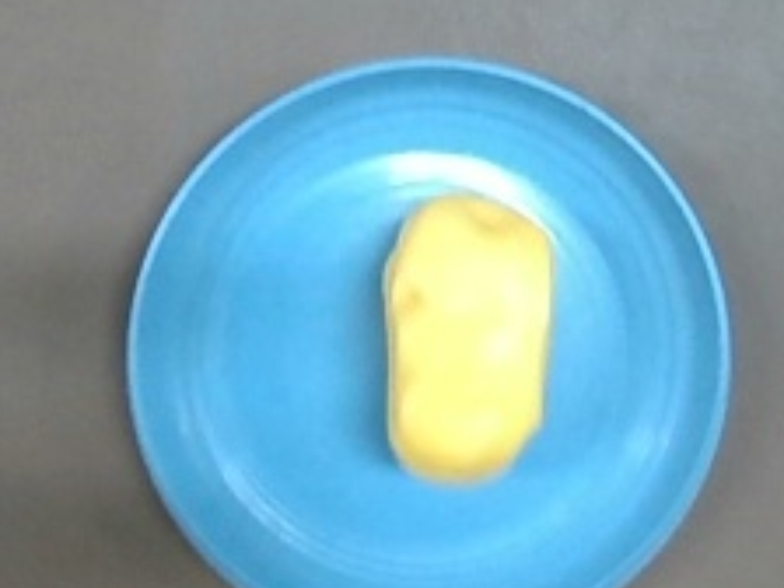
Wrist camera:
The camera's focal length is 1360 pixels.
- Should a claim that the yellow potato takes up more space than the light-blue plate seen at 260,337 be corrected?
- Yes.
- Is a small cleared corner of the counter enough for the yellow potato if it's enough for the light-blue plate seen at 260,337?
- Yes.
